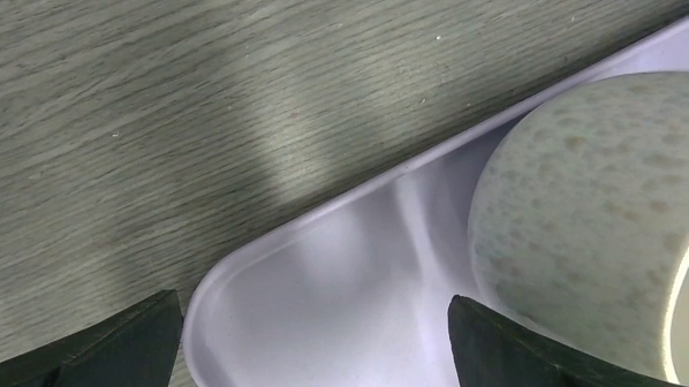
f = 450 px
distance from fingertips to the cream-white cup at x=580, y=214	8.1 centimetres.
